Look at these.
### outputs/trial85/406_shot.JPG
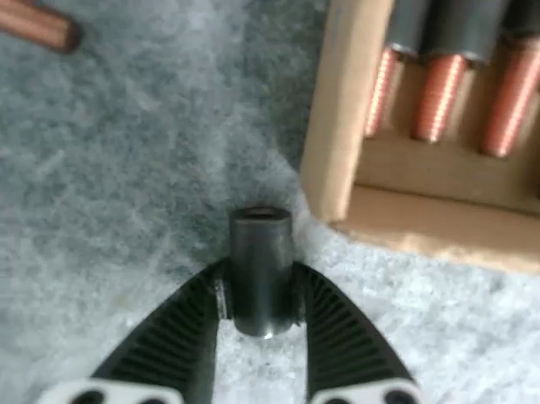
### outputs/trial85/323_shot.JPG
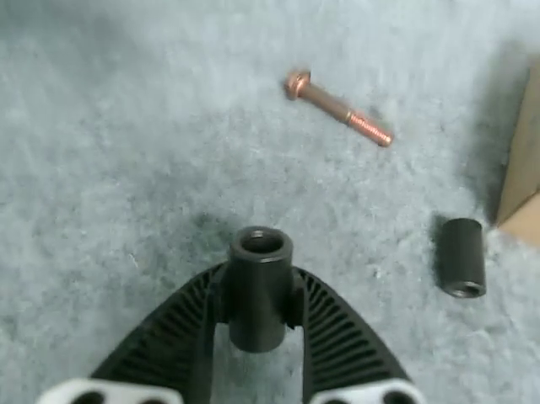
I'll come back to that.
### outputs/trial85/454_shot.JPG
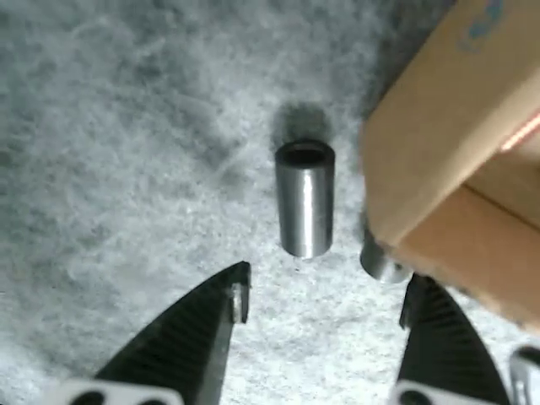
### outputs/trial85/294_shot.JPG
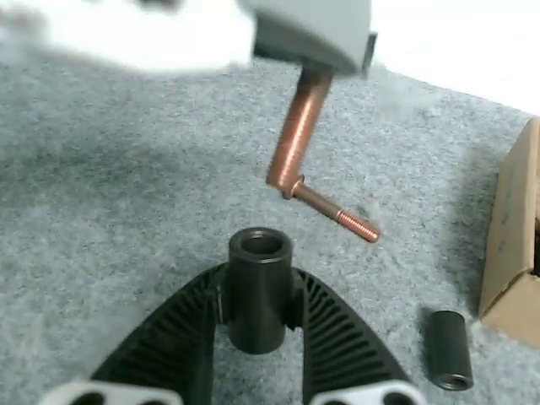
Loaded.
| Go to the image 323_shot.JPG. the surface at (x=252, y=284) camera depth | 107 mm. |
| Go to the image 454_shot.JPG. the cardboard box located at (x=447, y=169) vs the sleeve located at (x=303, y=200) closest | The cardboard box. |
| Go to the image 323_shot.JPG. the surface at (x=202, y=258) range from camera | 178 mm. |
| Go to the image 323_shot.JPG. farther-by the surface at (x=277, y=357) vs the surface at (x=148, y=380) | 79 mm. |
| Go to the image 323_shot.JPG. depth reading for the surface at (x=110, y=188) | 196 mm. |
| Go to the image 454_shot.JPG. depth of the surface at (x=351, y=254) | 145 mm. |
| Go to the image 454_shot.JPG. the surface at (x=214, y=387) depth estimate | 91 mm. |
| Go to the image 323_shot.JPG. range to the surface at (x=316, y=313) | 102 mm. |
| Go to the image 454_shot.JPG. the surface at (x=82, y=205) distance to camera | 147 mm. |
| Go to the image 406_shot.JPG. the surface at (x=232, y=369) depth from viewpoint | 112 mm. |
